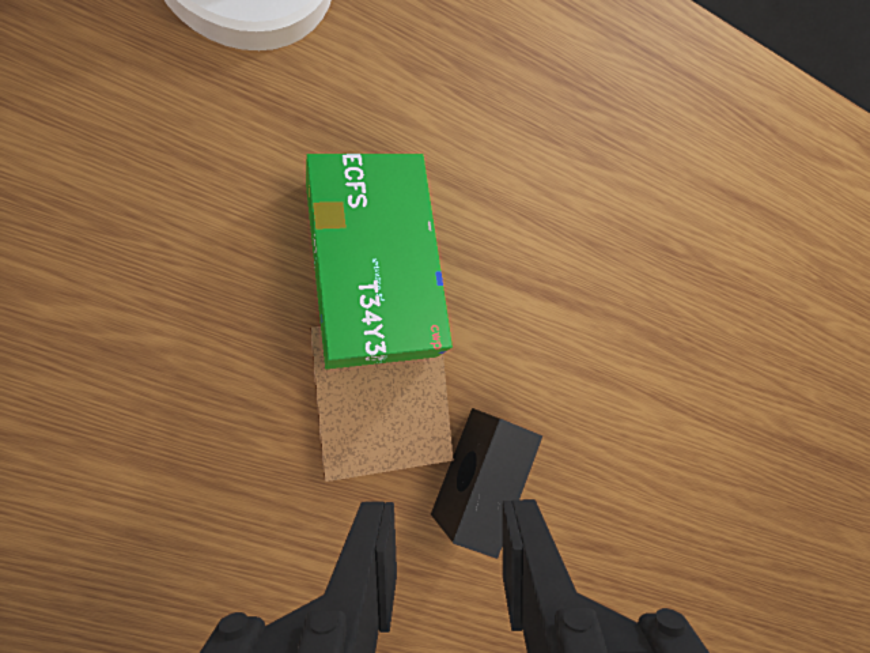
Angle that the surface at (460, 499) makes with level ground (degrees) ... 90
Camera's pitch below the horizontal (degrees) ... 75
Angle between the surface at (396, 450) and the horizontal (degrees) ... 0
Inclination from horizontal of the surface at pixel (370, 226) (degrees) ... 11
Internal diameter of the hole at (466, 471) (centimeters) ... 2
